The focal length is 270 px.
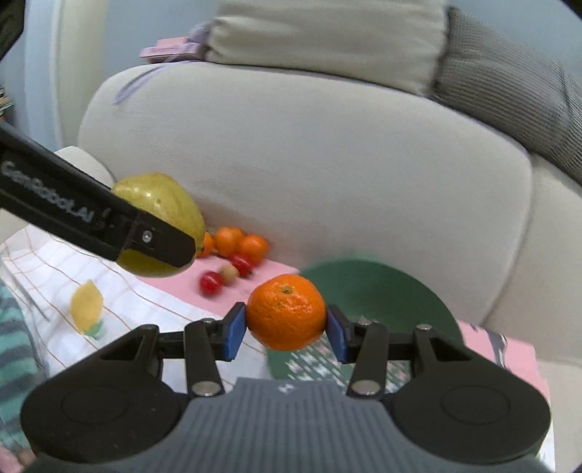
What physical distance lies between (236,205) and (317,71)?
25.3 cm

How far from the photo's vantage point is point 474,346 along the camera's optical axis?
0.994 ft

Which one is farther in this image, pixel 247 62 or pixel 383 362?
pixel 247 62

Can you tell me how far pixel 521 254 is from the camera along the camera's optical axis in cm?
29.5

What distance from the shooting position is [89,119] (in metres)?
0.491

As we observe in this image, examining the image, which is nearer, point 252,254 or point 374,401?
point 374,401

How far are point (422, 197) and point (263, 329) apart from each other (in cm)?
29.2

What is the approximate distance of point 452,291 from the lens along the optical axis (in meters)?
0.343

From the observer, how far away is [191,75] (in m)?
0.402

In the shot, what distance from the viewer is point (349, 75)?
353 mm

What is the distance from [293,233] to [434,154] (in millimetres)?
229

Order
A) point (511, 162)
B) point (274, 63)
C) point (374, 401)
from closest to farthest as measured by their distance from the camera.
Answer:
point (374, 401), point (511, 162), point (274, 63)

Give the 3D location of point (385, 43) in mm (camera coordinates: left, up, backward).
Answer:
(-138, 309, -306)

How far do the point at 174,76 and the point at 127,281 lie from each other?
387mm

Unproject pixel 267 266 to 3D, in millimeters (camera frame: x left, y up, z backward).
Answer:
(38, -26, -398)

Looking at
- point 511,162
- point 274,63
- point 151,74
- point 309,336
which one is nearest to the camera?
point 309,336

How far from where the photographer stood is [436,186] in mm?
317

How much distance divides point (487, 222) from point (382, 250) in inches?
6.33

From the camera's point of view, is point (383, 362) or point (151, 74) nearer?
point (383, 362)

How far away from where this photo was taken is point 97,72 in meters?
0.693

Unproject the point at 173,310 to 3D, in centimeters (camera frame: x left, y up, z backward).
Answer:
(14.7, -7.5, -30.6)

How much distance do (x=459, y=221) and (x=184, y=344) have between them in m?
0.357

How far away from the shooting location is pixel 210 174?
0.413 m
